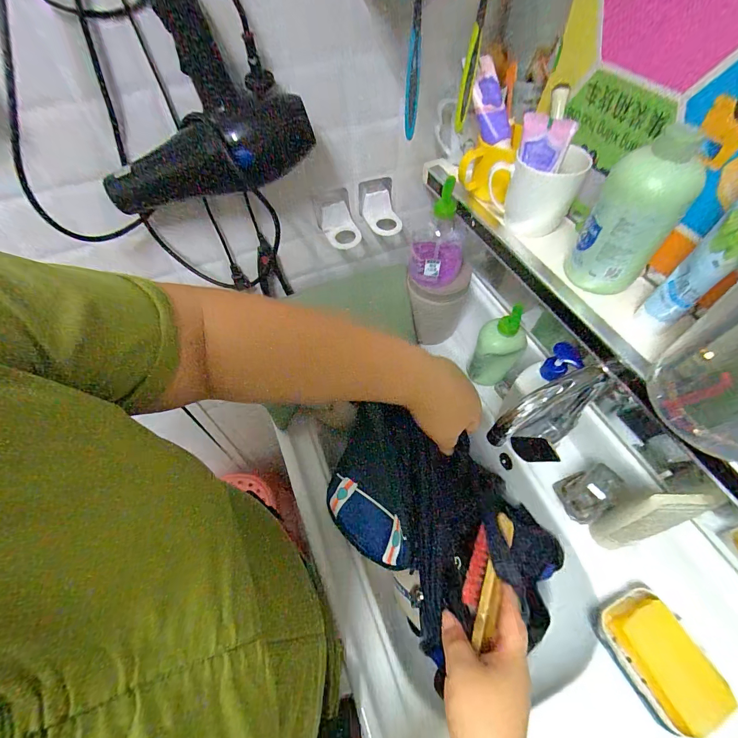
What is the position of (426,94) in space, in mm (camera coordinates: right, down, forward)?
(98, -465, 610)

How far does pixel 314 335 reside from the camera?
324mm

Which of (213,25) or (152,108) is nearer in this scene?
(213,25)

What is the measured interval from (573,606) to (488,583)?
265 mm

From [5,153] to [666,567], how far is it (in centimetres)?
88.8

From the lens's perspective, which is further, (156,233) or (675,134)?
(156,233)

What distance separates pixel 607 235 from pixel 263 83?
39.4cm

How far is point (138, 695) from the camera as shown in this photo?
0.17 metres

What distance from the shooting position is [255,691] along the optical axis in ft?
0.69

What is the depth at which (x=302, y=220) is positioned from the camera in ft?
1.87

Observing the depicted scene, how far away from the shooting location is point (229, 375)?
1.014 ft

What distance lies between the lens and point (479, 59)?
0.41 m

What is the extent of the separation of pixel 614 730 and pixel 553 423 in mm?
355

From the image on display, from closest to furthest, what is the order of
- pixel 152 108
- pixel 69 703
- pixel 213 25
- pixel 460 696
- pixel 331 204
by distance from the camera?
pixel 69 703
pixel 460 696
pixel 213 25
pixel 152 108
pixel 331 204

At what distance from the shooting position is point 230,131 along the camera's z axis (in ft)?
1.27

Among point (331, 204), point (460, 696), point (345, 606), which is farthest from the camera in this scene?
point (331, 204)

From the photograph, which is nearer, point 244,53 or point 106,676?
point 106,676

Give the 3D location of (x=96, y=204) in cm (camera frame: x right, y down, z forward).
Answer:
(-32.7, -19.8, 43.1)

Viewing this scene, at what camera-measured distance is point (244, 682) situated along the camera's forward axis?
20.7cm

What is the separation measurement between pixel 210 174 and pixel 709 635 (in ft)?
2.65

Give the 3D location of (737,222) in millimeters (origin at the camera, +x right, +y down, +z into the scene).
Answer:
(279, -111, 272)

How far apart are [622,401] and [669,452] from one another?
0.09 metres

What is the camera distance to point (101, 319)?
0.22 metres
